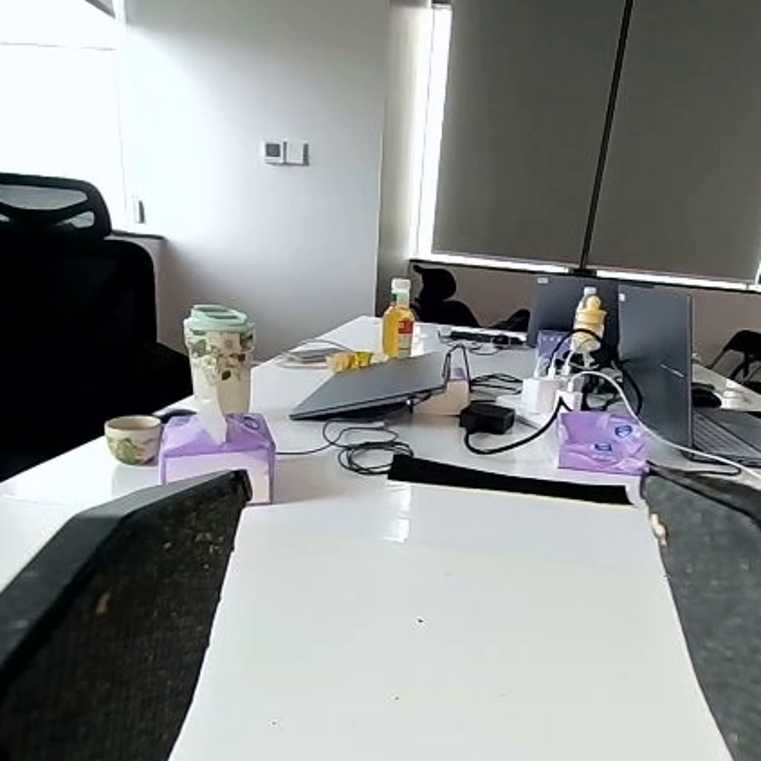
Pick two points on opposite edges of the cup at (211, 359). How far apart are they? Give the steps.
Physical size ≈ 7.7 cm
Edge pixels: (190, 359), (251, 359)
Size in the image = 251 − 190 = 61 px
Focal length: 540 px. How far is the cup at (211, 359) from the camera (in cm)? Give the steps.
Distance from the camera = focal length × physical size ÷ size in the image = 540 × 7.7 ÷ 61 = 68.2 cm
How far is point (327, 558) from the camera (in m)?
0.463
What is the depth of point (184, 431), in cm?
54.3
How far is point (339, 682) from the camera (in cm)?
33.0
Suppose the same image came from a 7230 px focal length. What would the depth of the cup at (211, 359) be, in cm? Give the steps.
Distance from the camera = focal length × physical size ÷ size in the image = 7230 × 7.7 ÷ 61 = 912.6 cm
